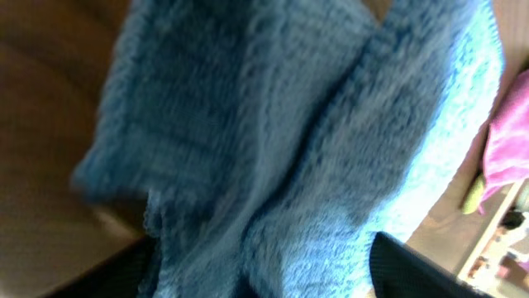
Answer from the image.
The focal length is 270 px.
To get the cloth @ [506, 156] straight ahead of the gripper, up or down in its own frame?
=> Down
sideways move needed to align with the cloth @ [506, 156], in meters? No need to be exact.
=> Right: 0.32 meters
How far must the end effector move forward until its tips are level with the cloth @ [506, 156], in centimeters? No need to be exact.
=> 24 centimeters
